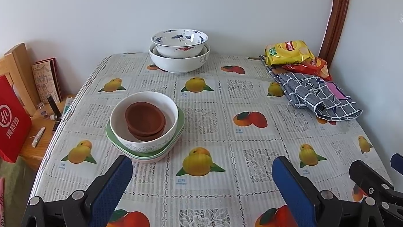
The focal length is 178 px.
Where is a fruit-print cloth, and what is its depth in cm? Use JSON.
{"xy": [205, 196], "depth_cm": 26.5}
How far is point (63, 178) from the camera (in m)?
0.244
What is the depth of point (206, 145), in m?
0.348
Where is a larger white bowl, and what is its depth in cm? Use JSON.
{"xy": [180, 62], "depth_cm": 47.8}
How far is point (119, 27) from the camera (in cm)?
57.7
